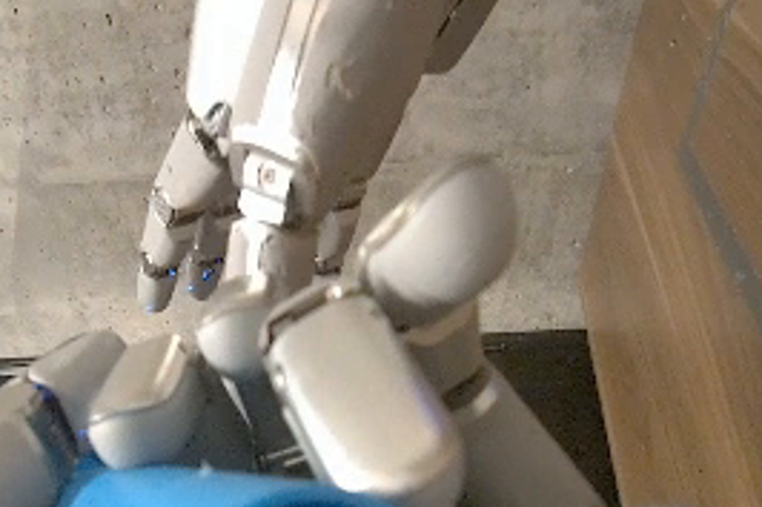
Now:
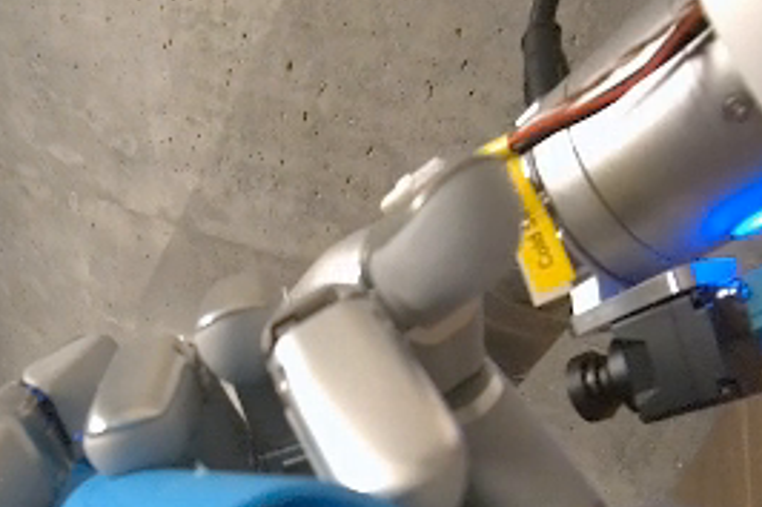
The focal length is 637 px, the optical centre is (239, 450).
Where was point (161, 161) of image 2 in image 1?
out of view
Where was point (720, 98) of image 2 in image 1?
out of view
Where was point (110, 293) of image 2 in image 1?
out of view
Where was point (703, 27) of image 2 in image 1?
out of view
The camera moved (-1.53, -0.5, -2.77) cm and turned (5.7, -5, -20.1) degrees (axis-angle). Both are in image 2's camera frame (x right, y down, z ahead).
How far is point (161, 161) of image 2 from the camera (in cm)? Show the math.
Match in image 1: out of view, so can't triangulate
Estimated depth ~ 94.7 cm
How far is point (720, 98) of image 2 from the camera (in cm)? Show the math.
Match in image 1: out of view, so can't triangulate
Estimated depth ~ 13.1 cm
